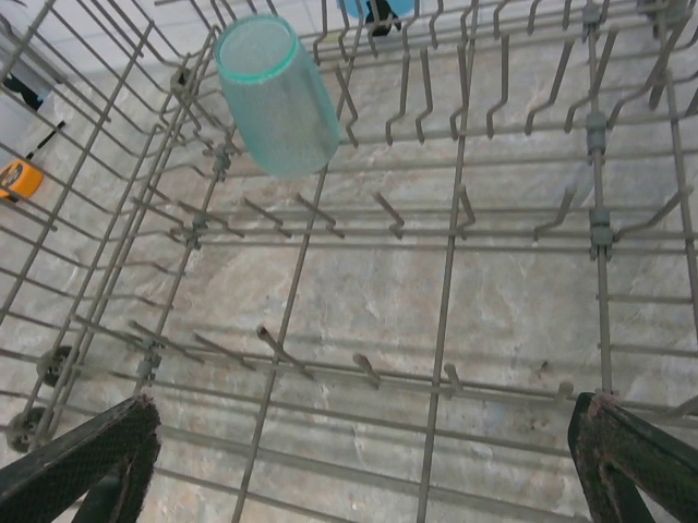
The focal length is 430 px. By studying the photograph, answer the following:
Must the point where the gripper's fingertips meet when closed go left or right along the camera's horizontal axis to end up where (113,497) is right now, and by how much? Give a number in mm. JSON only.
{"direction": "left", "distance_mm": 49}

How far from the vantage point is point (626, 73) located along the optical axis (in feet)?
1.108

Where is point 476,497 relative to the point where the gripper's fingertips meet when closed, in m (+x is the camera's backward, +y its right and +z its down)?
(-0.147, 0.068, 0.100)

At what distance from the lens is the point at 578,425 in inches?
3.57

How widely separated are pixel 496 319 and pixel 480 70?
240 mm

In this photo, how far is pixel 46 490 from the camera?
63 mm

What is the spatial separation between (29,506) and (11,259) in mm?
558

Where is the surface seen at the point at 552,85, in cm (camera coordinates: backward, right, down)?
(-35.7, 16.8, -14.9)

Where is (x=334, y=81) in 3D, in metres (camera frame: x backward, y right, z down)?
(-0.448, -0.020, -0.191)

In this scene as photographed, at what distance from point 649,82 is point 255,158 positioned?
0.296 meters

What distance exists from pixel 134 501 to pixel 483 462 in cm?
21.8

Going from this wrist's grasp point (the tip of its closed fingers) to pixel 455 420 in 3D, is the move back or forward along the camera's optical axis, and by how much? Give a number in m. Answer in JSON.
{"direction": "forward", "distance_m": 0.173}

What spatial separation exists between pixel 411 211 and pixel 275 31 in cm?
16.1

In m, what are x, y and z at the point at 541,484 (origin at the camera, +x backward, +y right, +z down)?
(-0.239, 0.106, 0.126)

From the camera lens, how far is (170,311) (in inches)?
14.99

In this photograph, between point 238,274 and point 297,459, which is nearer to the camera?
point 297,459

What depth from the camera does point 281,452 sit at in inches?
11.36

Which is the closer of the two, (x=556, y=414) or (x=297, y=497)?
(x=556, y=414)

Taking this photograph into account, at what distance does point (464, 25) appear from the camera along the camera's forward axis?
392 mm

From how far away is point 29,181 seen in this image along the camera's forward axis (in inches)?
21.03

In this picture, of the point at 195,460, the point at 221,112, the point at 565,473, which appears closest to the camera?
the point at 565,473

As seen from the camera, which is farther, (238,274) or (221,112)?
(221,112)

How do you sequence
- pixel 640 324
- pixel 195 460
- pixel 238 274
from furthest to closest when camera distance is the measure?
pixel 238 274 → pixel 195 460 → pixel 640 324

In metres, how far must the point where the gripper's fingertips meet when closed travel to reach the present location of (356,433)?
0.205

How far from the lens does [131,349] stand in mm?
369

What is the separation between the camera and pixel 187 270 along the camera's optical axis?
1.299 ft

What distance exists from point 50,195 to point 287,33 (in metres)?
0.428
